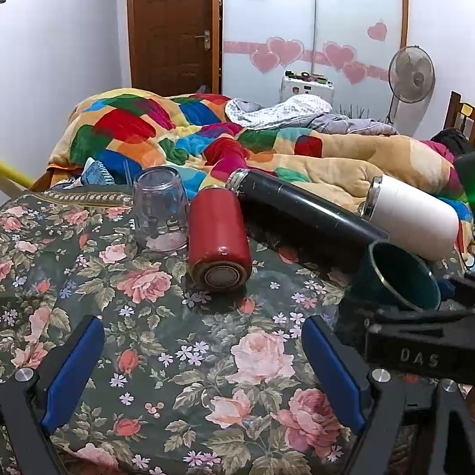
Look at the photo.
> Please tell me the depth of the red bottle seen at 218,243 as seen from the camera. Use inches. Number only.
9.9
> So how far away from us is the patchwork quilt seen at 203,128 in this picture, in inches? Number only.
34.4
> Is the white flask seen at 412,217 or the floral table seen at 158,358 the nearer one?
floral table
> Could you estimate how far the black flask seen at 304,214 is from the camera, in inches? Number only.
11.3
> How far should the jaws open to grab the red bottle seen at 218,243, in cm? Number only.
5.9
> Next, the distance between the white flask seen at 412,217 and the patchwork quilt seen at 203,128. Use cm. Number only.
75.5
